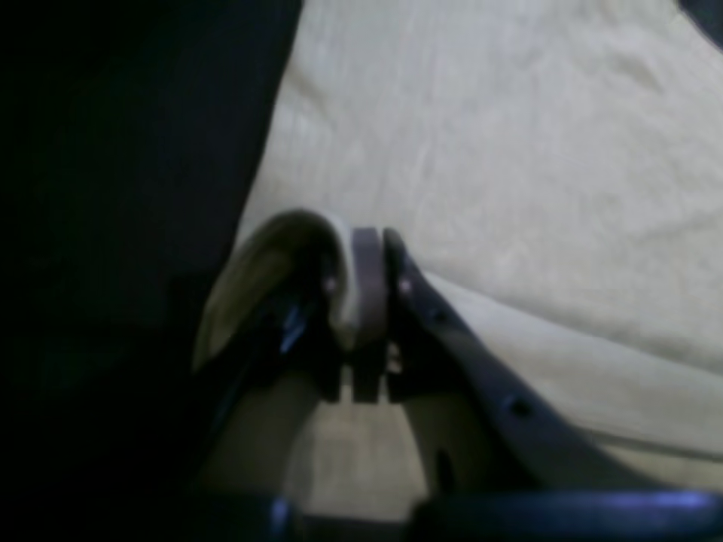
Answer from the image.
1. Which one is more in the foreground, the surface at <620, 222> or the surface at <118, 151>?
The surface at <118, 151> is the nearer one.
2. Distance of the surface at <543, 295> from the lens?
That's 20.0 cm.
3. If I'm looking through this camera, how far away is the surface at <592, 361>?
I'd say 19.3 cm.
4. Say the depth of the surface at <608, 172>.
The depth is 23.6 cm.
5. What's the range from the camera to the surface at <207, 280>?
About 13.9 cm from the camera.
